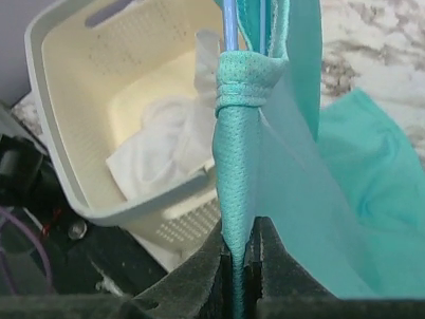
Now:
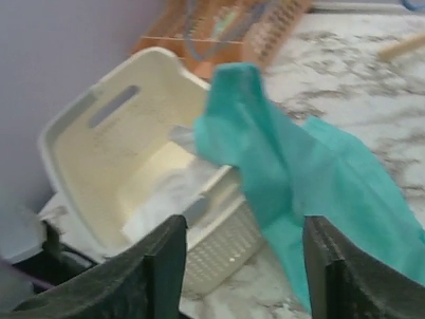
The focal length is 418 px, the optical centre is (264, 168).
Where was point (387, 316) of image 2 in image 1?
on the gripper
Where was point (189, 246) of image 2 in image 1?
[176, 213]
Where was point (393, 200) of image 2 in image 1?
[408, 208]
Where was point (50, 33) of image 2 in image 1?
out of view
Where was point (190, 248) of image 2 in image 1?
[177, 215]
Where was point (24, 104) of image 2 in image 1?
out of view
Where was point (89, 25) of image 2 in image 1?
out of view
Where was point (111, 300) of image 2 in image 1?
on the gripper
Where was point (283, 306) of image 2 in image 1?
hidden
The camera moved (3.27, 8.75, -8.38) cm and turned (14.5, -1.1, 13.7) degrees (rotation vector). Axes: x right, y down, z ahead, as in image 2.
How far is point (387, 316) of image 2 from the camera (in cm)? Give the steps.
Match in image 1: it moves with the camera, so can't triangulate
Estimated depth ≈ 6.0 cm
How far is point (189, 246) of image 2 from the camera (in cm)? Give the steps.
Match in image 1: (176, 213)
Lens distortion: small
Without the rotation = (176, 213) rotated by (-14.5, 1.1, -13.7) degrees = (206, 345)
Disparity in y = 345 - 246 = 99 px
Pixels from centre = 345 - 168 = 177 px
Depth = (focal length * move down - pixels from centre * move ahead) / disparity = (418 * 8.75 - 177 * (-8.38)) / 99 = (3657.5 - (-1483.26)) / 99 = 5140.76 / 99 = 51.9 cm
